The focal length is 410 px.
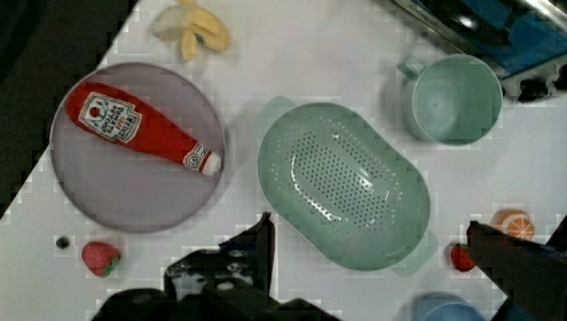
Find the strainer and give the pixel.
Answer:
[344, 183]

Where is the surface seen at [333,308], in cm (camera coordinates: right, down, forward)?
(6.5, 22.3, 61.1)

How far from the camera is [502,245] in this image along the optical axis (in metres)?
0.147

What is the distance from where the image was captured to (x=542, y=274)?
0.125 m

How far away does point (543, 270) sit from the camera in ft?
0.407

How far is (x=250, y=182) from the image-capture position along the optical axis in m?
0.589

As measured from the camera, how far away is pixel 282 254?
0.614m

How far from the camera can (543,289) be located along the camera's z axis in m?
0.123

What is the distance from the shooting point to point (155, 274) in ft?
1.937

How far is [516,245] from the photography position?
0.457ft
